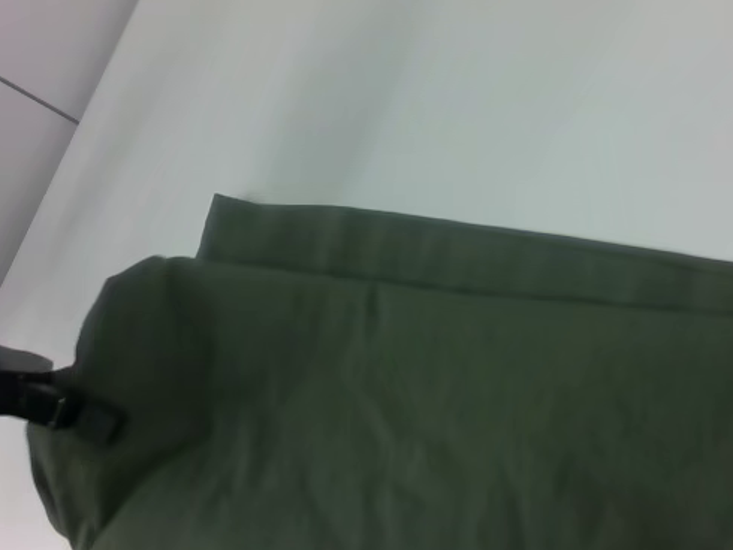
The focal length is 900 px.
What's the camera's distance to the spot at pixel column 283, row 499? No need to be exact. approx. 42 centimetres
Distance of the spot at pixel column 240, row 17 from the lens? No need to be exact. approx. 69 centimetres
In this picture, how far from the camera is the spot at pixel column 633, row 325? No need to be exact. approx. 33 centimetres
